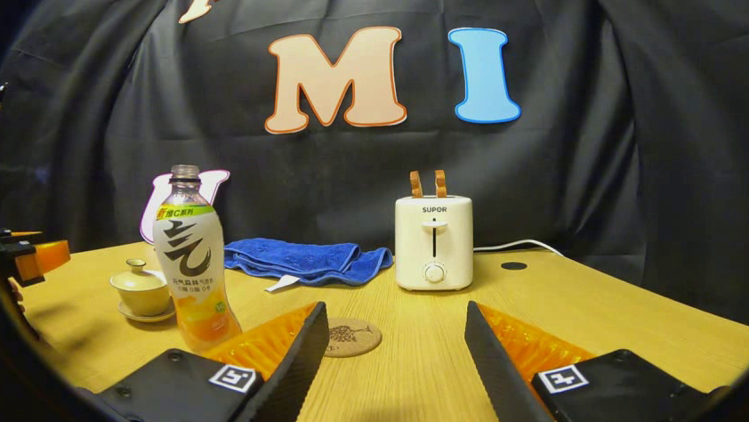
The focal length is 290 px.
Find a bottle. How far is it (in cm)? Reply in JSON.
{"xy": [186, 227], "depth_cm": 18.4}
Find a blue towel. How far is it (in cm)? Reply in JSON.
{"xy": [269, 258], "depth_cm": 55.3}
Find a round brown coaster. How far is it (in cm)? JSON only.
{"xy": [356, 336], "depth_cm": 30.2}
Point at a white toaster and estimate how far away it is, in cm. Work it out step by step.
Pixel: (431, 218)
Edges: (395, 243), (472, 243)
Apparent span = 472 - 395 = 77 px
Physical span ≈ 13.1 cm
Distance = focal length × physical span / apparent span = 290 × 13.1 / 77 = 49.3 cm
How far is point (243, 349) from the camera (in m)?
0.09
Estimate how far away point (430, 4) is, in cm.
70.0
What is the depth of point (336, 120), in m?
0.73
